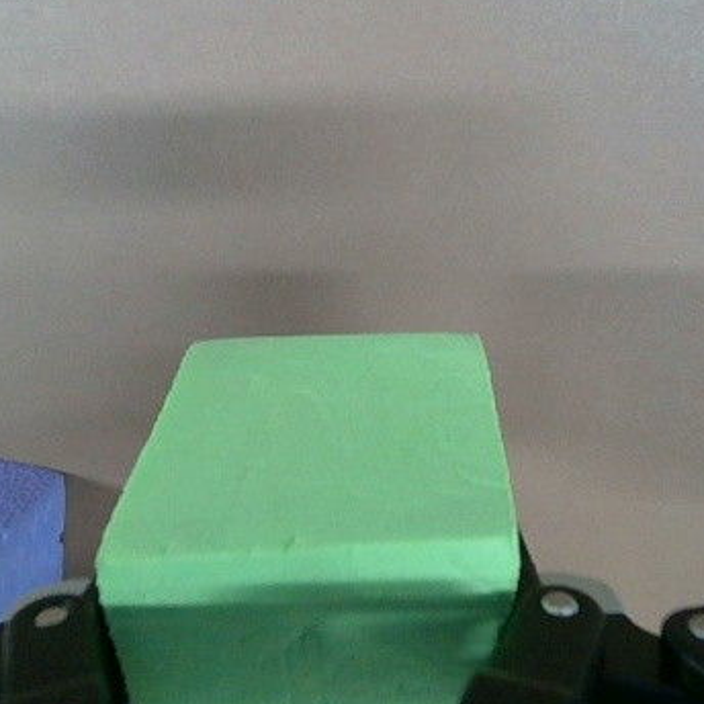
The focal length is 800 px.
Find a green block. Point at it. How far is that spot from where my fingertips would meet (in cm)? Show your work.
Where the fingertips would meet: at (329, 525), depth ≈ 16.4 cm
Green block: at (310, 561), depth ≈ 10.7 cm
Ahead = object depth − fingertip depth = 10.7 − 16.4 = -5.7 cm
Right of the fingertips ≈ 0.1 cm
Down from the fingertips ≈ -1.6 cm
Total distance = √(ahead² + right² + down²) = √((-5.7)² + 0.1² + (-1.6)²) = 5.9 cm
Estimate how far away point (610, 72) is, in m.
0.239
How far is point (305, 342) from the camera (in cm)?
16.1
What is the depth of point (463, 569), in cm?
10.8
